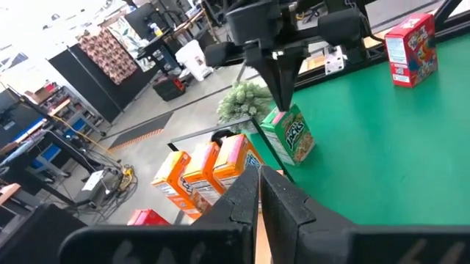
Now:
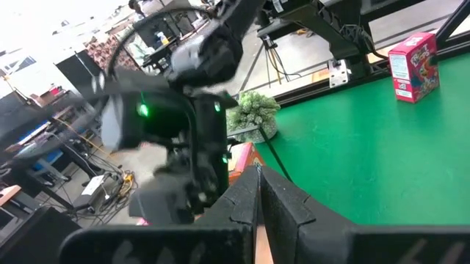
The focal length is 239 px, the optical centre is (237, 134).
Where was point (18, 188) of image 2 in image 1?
[17, 186]
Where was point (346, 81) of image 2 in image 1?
[342, 67]
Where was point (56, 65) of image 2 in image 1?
[49, 61]
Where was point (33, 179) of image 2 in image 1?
[33, 176]
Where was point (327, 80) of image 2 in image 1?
[322, 67]
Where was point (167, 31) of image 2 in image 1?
[161, 22]
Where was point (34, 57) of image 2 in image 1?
[26, 53]
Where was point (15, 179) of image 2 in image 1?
[14, 177]
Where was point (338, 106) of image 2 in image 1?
[334, 94]
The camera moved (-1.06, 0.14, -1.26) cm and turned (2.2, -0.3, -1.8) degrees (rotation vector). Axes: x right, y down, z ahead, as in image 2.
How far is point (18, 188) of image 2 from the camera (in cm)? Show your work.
Match in image 1: (17, 186)
Lens distortion: small
Corrected for the turn = (17, 186) rotated by (-2.2, 0.3, 1.8) degrees = (16, 188)
Parallax in x = 16 - 18 = -2 px, too small to triangulate
Estimated depth ≈ 243.1 cm
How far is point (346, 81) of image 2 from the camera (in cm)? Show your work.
Match in image 1: (342, 67)
Lens distortion: small
Corrected for the turn = (342, 67) rotated by (-2.2, 0.3, 1.8) degrees = (344, 80)
Parallax in x = 344 - 346 = -2 px, too small to triangulate
Estimated depth ≈ 66.0 cm
